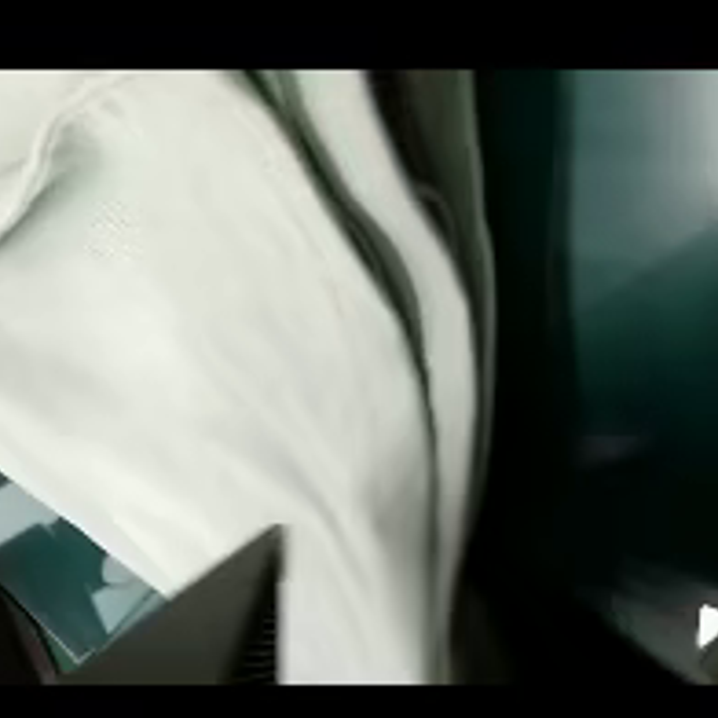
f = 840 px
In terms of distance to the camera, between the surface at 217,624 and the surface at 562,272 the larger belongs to the surface at 562,272.
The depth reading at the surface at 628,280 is 14 cm.
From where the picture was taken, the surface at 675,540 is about 15 cm away.
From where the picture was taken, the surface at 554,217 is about 14 cm away.
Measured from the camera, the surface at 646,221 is 13 cm away.
